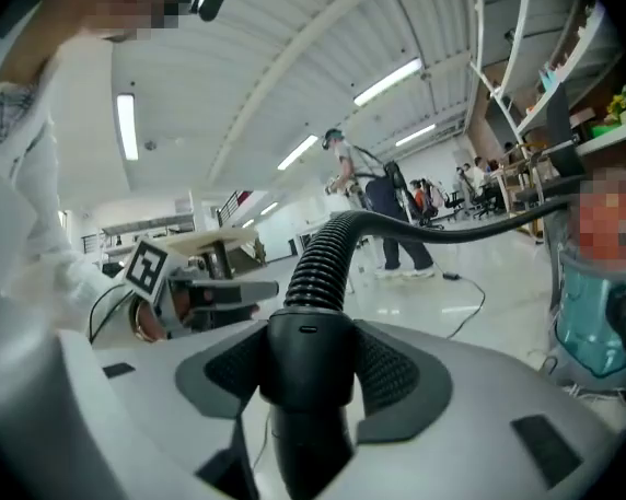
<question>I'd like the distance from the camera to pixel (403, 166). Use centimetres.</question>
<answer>Approx. 524.9 centimetres</answer>
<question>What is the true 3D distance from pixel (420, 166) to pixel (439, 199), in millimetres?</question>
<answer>Approx. 3071 millimetres</answer>
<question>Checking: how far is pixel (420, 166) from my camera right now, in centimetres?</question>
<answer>Approx. 487.8 centimetres</answer>
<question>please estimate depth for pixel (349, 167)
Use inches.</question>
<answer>Approx. 52.0 inches</answer>
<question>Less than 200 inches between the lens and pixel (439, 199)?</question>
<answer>Yes</answer>
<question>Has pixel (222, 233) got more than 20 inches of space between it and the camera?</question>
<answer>Yes</answer>
